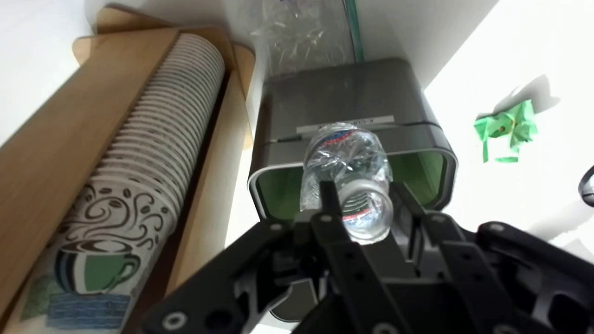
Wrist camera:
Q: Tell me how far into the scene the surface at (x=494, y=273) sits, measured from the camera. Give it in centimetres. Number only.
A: 9.0
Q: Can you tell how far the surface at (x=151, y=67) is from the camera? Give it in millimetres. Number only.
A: 376
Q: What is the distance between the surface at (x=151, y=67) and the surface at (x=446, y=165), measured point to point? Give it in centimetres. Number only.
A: 34.8
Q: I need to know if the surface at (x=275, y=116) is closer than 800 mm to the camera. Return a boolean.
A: True
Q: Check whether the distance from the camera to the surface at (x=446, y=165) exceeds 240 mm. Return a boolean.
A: True
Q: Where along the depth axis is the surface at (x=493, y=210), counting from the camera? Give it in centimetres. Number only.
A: 77.5
